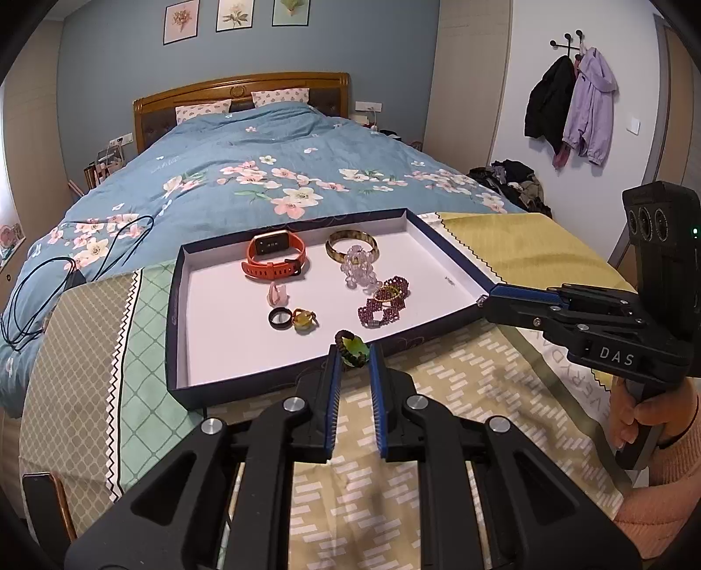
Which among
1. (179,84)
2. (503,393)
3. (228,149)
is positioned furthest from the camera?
(179,84)

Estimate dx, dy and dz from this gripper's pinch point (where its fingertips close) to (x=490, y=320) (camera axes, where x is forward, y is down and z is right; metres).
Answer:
(0.030, -0.010, 0.091)

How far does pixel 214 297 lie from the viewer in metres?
0.247

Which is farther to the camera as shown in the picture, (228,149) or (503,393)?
(228,149)

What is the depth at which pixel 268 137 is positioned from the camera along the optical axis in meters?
1.257

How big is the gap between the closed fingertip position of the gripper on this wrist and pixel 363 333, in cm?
10.2

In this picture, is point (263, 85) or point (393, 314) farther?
point (263, 85)

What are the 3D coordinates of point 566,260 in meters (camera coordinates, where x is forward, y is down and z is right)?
(0.363, -0.039, 0.373)

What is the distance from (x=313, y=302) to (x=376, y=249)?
0.108 metres

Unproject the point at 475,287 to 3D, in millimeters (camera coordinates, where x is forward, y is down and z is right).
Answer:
(274, 6, 133)

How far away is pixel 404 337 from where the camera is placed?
20.1 cm

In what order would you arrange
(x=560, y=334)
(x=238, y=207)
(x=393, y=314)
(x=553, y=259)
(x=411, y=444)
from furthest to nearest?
(x=238, y=207)
(x=553, y=259)
(x=393, y=314)
(x=560, y=334)
(x=411, y=444)

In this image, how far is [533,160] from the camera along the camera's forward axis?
139.3 centimetres

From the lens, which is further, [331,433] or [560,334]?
[560,334]

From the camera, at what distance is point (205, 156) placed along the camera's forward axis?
0.789 m

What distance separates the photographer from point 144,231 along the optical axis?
1.628 feet

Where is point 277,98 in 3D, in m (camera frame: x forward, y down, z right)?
(1.578, -1.341, -0.556)

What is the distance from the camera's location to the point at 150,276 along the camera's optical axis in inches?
10.21

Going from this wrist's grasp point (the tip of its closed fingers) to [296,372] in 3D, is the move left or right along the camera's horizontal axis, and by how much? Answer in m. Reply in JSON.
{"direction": "left", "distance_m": 0.038}

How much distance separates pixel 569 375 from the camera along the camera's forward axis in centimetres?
19.6

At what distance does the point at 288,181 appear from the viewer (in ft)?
2.140

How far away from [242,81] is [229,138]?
0.970m

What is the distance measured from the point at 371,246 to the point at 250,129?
5.018 feet

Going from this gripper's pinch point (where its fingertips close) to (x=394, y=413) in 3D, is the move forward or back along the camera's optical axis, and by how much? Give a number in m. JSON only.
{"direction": "back", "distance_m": 0.054}

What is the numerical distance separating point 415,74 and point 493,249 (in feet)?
8.301

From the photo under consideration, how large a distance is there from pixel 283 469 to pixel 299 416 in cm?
2.2

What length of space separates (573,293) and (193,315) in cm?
32.4
